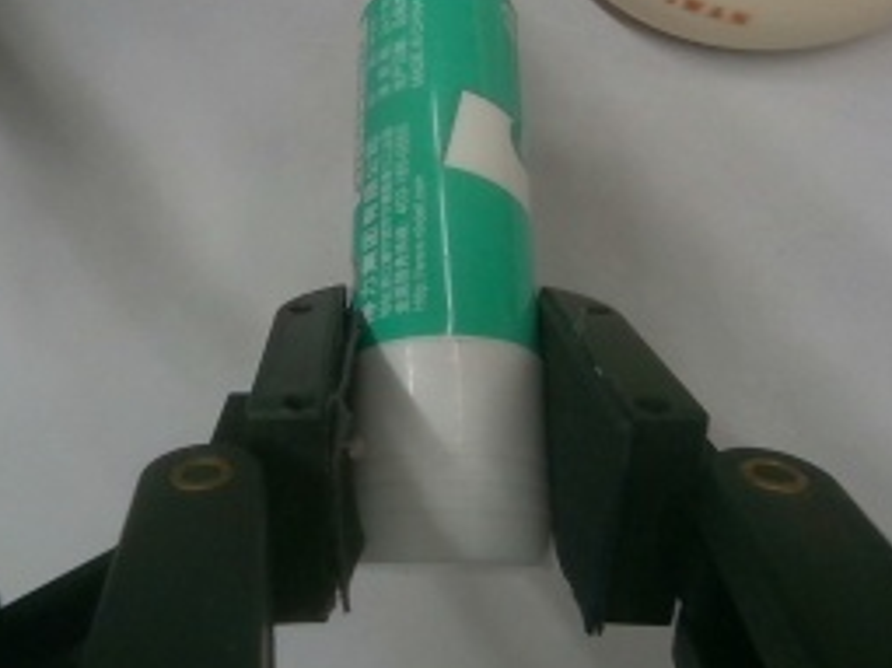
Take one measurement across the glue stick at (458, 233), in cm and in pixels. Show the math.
Real size ≈ 1.9 cm
Endpoints: (354, 238), (528, 230)
Size in the image = √((528 - 354)² + (238 - 230)²) = 174 px
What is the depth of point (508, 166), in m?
0.086
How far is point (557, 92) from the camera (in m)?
0.180
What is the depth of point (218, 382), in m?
0.169
